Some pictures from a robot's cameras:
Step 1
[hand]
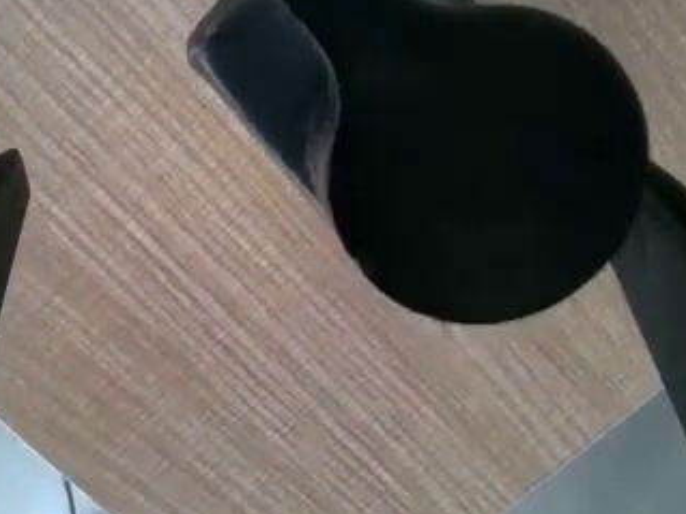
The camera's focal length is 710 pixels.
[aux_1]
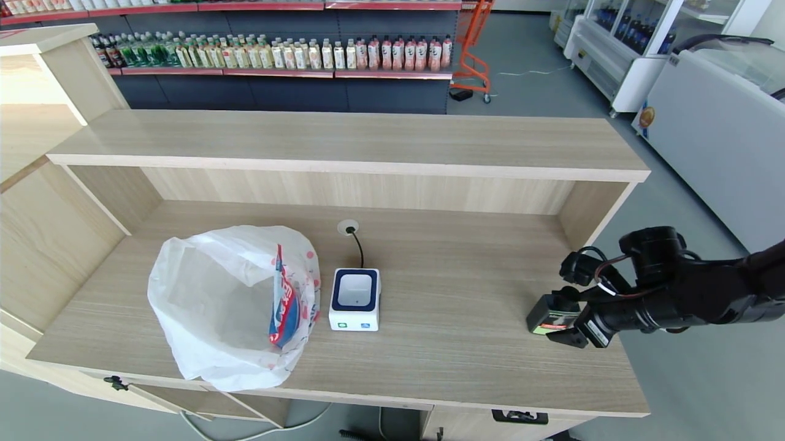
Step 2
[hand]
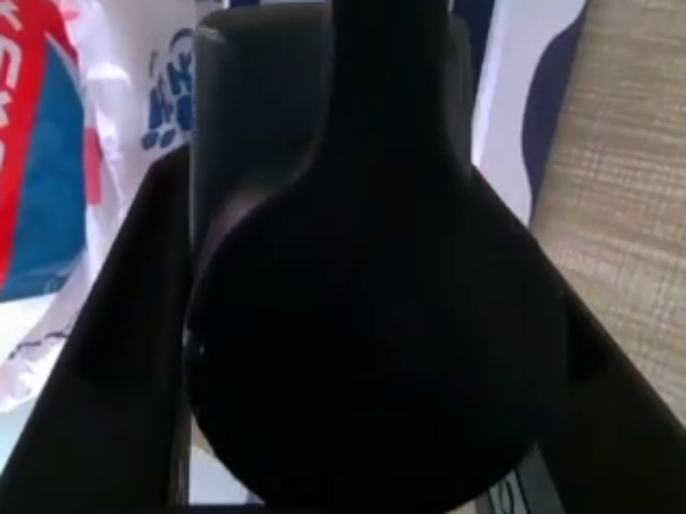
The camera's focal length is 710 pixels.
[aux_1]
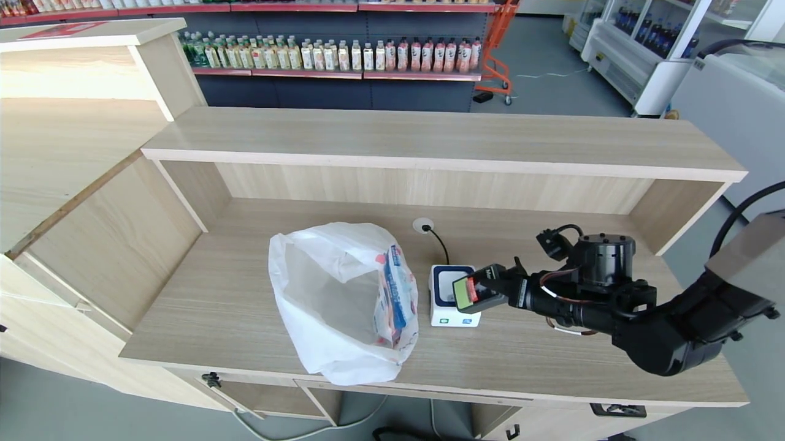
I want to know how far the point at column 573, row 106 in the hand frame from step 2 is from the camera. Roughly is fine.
22 centimetres
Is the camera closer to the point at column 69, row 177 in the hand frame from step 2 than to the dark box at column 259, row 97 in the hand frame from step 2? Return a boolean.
false
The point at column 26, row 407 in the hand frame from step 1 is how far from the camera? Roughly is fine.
20 centimetres
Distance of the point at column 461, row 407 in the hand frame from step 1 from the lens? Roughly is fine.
22 centimetres
